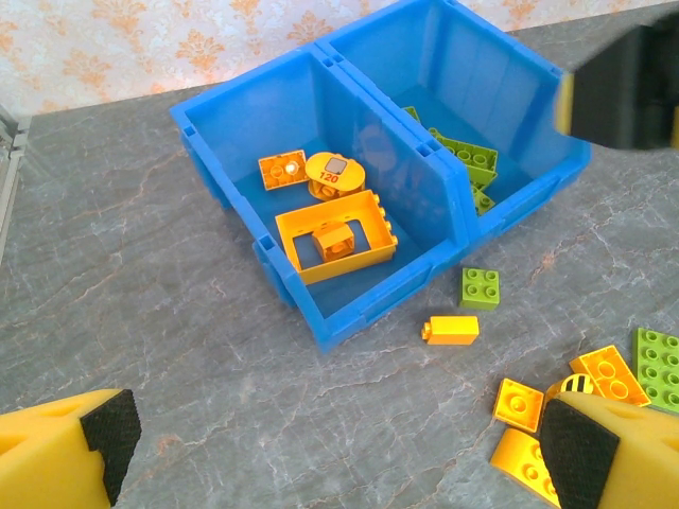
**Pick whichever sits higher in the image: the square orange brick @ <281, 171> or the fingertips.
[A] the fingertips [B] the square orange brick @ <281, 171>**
[B] the square orange brick @ <281, 171>

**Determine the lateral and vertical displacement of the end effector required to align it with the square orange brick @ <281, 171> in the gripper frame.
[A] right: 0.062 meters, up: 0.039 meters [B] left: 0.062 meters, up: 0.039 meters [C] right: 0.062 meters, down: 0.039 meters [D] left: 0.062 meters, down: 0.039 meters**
[D] left: 0.062 meters, down: 0.039 meters

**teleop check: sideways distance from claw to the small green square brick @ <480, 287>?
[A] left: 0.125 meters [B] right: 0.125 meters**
[B] right: 0.125 meters

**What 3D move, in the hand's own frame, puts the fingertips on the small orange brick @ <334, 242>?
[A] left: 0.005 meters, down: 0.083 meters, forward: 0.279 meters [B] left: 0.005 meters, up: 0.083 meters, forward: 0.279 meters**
[A] left: 0.005 meters, down: 0.083 meters, forward: 0.279 meters

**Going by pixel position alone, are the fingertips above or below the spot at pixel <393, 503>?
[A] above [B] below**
[A] above

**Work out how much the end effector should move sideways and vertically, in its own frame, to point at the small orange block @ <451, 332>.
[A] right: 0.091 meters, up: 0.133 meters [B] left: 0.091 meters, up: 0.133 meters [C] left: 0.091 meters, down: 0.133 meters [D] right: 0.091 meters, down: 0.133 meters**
[D] right: 0.091 meters, down: 0.133 meters

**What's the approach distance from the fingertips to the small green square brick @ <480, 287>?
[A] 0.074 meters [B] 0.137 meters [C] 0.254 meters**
[C] 0.254 meters

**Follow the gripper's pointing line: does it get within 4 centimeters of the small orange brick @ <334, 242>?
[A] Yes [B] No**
[B] No

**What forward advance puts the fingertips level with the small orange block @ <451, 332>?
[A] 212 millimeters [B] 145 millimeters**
[A] 212 millimeters

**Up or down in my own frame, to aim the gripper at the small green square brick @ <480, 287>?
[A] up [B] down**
[B] down

